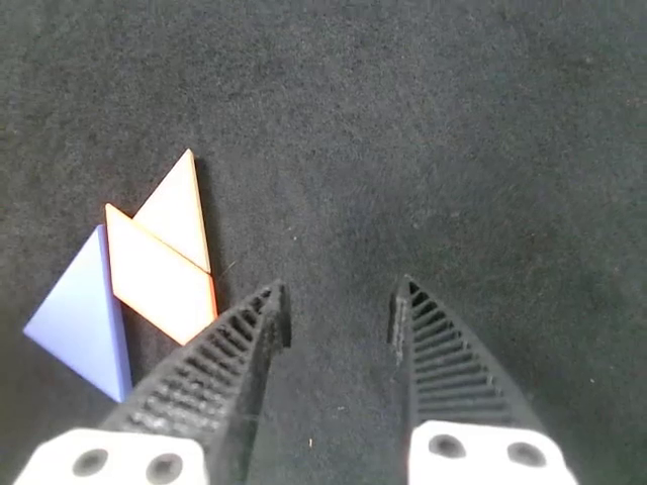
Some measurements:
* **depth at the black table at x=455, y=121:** 185 mm
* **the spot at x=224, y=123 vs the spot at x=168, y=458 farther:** The spot at x=224, y=123
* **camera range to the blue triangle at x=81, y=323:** 166 mm
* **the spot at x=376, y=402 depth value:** 167 mm
